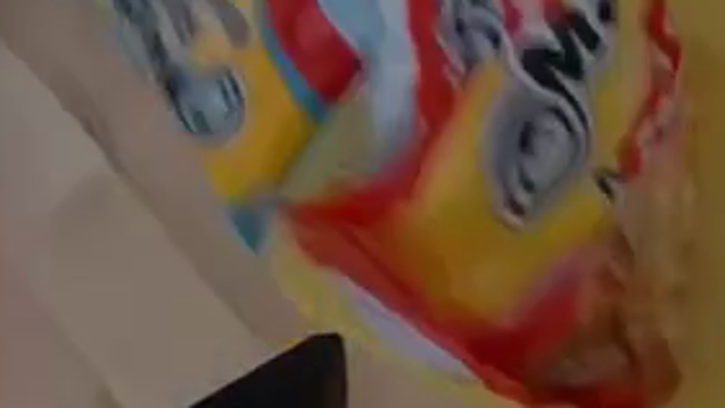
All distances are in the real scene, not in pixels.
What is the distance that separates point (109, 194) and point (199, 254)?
0.043m

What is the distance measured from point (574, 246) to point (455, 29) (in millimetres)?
46

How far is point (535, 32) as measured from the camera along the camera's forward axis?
0.150 m

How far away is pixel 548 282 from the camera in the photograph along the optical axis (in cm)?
15.5

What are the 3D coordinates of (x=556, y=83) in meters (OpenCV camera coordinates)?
(0.035, -0.022, 0.149)

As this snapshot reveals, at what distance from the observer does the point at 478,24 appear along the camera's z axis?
0.154 meters

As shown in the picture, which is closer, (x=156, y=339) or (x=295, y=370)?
(x=295, y=370)

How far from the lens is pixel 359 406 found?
8.89 inches

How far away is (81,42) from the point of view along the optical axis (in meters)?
0.317

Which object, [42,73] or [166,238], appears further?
[42,73]

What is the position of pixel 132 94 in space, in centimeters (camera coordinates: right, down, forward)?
(-7.5, -3.6, 29.9)

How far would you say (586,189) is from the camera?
15.3cm

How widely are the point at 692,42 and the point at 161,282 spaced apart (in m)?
0.172

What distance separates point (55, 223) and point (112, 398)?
0.066m

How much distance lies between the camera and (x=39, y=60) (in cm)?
32.2

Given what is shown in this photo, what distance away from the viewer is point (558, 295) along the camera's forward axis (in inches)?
6.14

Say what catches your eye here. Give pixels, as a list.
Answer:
- red-and-yellow Maruchan noodle packet (450, 96)

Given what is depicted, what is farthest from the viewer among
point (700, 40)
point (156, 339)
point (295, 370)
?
point (156, 339)
